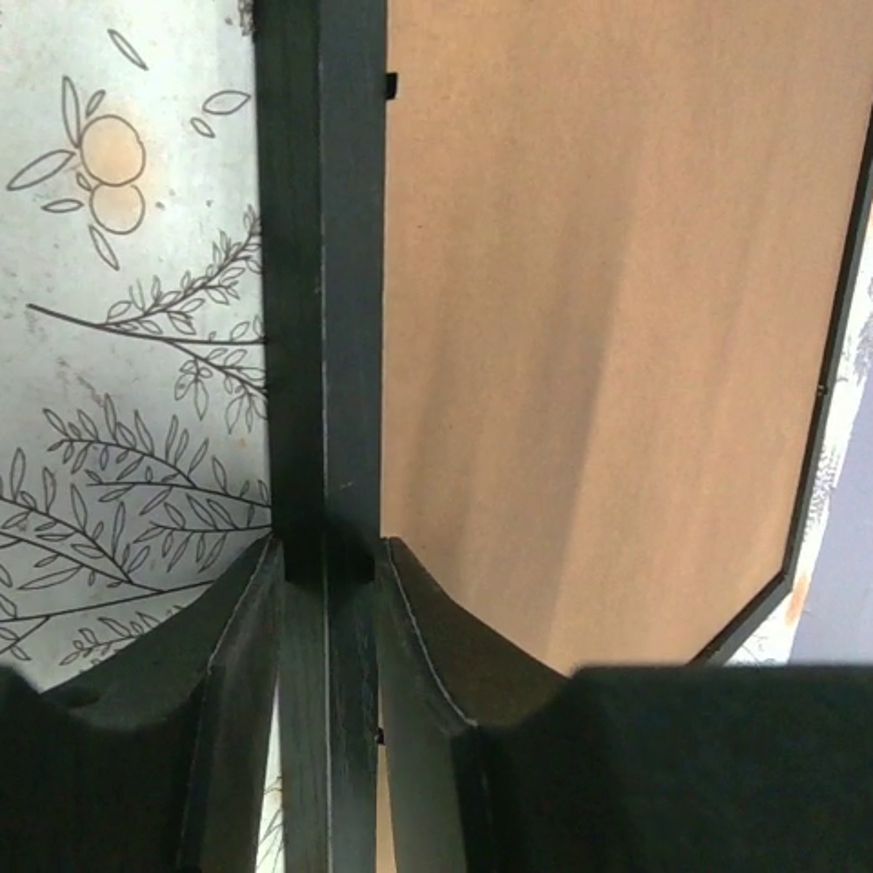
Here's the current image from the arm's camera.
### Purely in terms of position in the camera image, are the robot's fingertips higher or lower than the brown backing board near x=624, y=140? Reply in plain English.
The robot's fingertips are lower in the camera image.

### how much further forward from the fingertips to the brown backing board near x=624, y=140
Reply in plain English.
Counting only the direction the gripper points, the brown backing board near x=624, y=140 is ahead of the jaw tips by 0.100 m.

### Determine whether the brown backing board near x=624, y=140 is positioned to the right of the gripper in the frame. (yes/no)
yes

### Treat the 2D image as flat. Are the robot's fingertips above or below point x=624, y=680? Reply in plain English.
The robot's fingertips appear above point x=624, y=680 in the 2D image.

